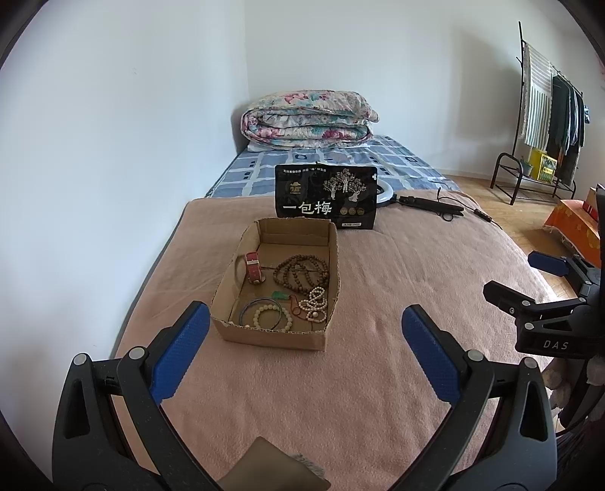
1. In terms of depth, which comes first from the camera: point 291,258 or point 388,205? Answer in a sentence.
Point 291,258 is in front.
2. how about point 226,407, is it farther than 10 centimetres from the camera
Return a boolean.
True
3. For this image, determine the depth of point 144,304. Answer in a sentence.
I'd say 36.4 centimetres.
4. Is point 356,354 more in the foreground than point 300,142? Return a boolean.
True
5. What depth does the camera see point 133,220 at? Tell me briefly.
Estimated at 40.2 centimetres.
